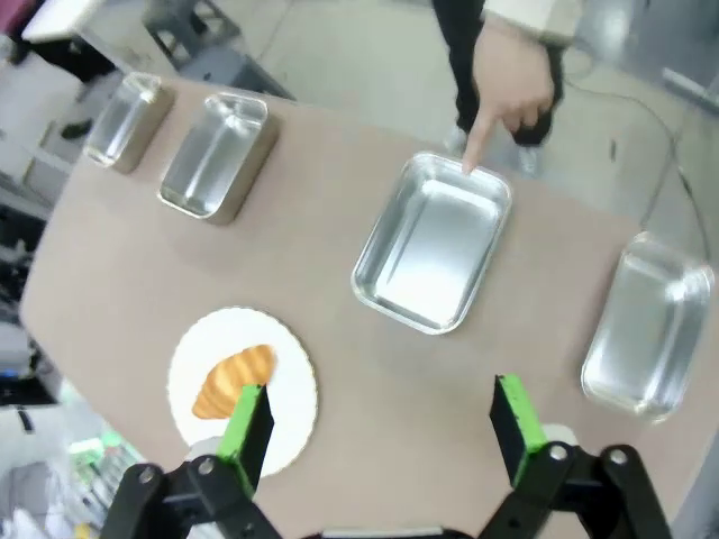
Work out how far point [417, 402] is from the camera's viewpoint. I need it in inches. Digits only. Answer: 17.6
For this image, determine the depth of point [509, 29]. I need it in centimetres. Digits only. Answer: 34.4
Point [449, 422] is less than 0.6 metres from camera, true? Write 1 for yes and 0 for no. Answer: 1
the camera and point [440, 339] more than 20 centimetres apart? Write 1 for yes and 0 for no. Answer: 1
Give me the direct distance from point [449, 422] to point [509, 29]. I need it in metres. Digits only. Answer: 0.432
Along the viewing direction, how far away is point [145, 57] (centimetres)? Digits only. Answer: 207.6
